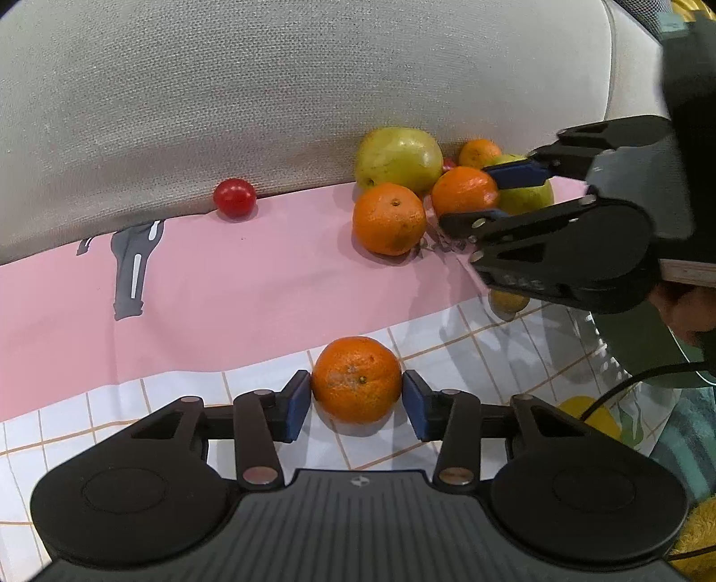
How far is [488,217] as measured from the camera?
16.7 cm

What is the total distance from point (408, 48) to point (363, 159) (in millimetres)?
103

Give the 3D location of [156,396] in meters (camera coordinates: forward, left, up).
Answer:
(0.142, 0.103, -0.051)

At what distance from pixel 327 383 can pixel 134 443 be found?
0.088 metres

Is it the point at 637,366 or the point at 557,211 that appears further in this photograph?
the point at 637,366

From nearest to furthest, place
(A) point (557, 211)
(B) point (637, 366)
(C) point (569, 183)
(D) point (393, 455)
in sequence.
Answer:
(A) point (557, 211) → (D) point (393, 455) → (B) point (637, 366) → (C) point (569, 183)

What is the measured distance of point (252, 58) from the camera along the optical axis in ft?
0.584

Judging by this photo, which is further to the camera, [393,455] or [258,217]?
[258,217]

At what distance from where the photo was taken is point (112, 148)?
0.576ft

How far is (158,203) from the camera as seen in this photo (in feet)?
0.721

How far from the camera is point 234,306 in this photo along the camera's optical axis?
0.616ft

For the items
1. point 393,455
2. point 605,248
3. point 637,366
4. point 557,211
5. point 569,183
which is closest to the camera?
point 605,248

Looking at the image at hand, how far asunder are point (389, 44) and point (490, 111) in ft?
0.405

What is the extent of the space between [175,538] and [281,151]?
0.823 feet

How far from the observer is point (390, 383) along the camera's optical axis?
5.57 inches

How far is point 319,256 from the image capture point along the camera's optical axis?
218 mm

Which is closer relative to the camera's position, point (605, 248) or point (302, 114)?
point (605, 248)

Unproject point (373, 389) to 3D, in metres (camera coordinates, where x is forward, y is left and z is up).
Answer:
(0.137, -0.005, -0.039)

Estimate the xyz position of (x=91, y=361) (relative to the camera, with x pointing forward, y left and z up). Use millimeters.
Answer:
(142, 152, -36)

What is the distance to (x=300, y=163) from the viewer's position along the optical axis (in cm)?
24.9

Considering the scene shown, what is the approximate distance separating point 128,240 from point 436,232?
228mm

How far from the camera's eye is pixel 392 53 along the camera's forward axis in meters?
0.207

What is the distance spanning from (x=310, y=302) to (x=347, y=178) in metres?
0.130
